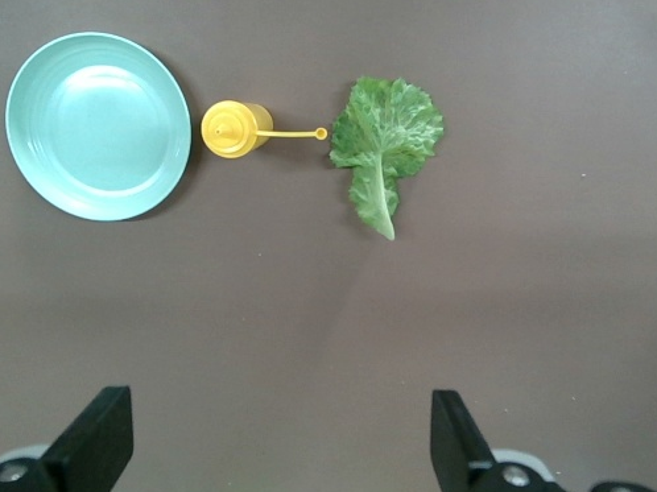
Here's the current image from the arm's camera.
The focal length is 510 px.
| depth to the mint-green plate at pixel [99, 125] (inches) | 22 |
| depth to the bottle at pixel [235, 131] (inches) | 16 |
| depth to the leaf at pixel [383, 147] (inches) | 22 |
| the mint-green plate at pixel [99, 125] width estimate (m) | 0.20 |
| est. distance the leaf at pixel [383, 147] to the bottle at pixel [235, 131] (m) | 0.19 |
